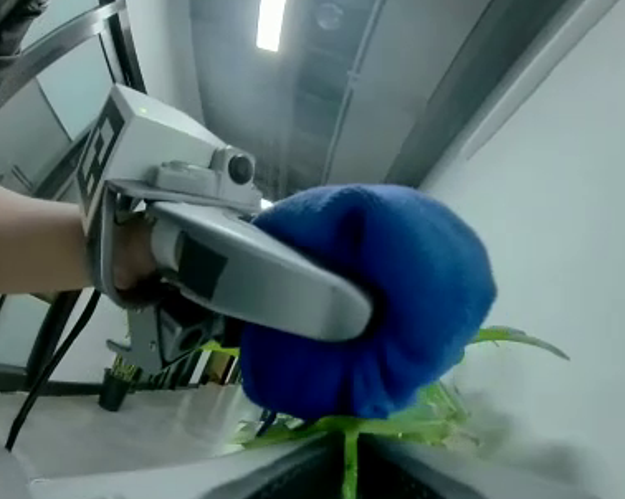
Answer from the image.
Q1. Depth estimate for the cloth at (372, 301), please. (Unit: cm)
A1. 10.0 centimeters.

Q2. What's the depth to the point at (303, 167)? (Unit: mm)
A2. 3045 millimeters.

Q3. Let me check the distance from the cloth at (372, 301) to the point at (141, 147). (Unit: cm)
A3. 15.1 centimeters.

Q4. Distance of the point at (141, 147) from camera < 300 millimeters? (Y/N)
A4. Y.

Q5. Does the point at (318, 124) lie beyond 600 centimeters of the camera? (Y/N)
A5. N.

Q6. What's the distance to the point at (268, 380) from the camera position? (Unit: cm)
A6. 11.3 centimeters.

